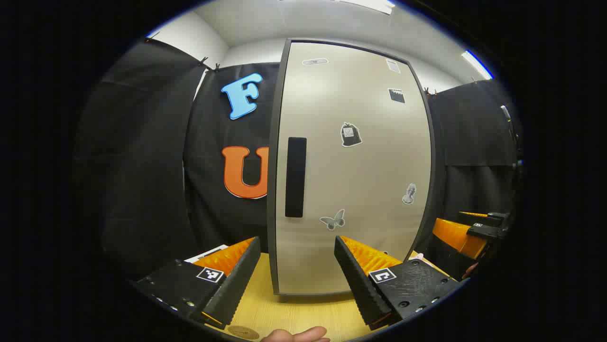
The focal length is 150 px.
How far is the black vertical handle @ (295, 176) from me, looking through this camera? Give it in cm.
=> It's roughly 26.1 centimetres from the lens.
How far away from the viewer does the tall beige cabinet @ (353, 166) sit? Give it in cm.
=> Roughly 26.2 centimetres.
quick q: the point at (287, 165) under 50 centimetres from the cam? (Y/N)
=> Y.
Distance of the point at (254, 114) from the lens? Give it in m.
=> That's 0.747 metres.
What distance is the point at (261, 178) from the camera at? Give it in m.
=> 0.718 metres or so.
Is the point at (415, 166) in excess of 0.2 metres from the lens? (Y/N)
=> Y.
